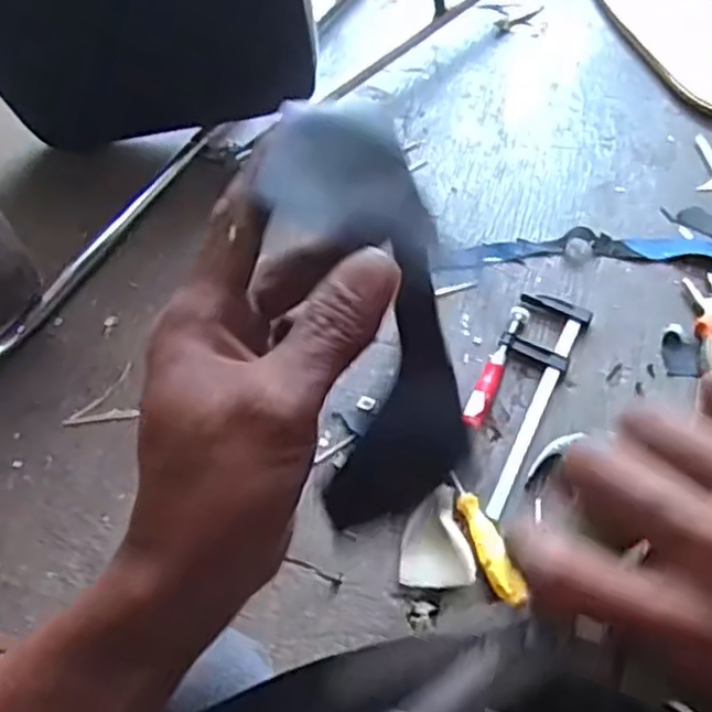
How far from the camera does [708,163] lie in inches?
36.52

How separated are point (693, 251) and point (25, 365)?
0.754 m

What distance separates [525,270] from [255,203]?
25.40 inches

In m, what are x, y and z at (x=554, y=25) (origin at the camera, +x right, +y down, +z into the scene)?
(0.290, -0.480, 1.061)

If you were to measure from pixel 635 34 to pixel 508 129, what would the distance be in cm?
25.8

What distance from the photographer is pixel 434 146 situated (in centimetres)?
96.4

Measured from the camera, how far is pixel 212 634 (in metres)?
0.273

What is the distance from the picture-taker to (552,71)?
103.3 cm

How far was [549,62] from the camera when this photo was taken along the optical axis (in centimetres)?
104.0

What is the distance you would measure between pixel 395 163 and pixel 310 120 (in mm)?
33

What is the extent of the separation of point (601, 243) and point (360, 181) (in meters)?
0.669

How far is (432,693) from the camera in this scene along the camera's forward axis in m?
0.241

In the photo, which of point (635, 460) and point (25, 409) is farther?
point (25, 409)

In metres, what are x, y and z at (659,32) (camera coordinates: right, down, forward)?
(0.433, -0.461, 1.036)

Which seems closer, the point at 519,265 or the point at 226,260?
the point at 226,260

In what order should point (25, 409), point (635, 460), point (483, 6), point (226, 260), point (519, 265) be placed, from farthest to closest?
point (483, 6) → point (519, 265) → point (25, 409) → point (226, 260) → point (635, 460)

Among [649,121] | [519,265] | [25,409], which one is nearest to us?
[25,409]

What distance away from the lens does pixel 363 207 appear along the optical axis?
26.9cm

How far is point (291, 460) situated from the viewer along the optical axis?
241 millimetres

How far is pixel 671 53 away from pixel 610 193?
27.1 cm

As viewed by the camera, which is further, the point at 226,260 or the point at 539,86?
the point at 539,86

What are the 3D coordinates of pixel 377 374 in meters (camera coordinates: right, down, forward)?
(0.023, 0.018, 0.787)

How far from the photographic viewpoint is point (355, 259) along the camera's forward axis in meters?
0.251
